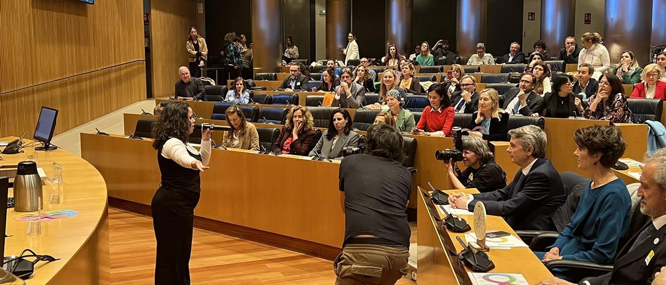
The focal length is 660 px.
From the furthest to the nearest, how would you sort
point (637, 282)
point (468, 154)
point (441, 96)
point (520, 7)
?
1. point (520, 7)
2. point (441, 96)
3. point (468, 154)
4. point (637, 282)

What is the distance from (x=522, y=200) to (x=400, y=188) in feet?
2.25

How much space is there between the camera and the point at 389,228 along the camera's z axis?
10.0 ft

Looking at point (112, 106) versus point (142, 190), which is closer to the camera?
point (142, 190)

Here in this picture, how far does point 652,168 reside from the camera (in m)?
2.23

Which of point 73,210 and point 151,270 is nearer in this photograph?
point 73,210

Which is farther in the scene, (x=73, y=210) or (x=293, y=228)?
(x=293, y=228)

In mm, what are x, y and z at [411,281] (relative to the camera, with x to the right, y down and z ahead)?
(536, 947, 4473)

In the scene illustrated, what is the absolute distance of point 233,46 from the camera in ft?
44.4

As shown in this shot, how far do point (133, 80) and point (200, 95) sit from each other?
9.22ft

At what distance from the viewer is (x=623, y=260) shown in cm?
235

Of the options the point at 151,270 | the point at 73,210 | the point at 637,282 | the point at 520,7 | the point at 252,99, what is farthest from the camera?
the point at 520,7

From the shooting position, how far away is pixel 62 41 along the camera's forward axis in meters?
9.41

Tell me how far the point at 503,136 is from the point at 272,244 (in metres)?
2.12

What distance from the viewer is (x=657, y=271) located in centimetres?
216

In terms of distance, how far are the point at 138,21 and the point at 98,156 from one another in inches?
235

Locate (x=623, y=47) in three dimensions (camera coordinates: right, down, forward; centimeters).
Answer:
(467, -154, 1059)

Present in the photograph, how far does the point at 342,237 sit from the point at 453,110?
197 centimetres

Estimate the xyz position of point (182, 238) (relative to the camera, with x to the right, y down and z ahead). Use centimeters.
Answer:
(-85, 54, 370)

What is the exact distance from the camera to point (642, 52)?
10586mm

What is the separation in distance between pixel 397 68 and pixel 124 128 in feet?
15.5

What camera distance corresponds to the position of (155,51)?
14062 mm

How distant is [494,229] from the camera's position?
303cm
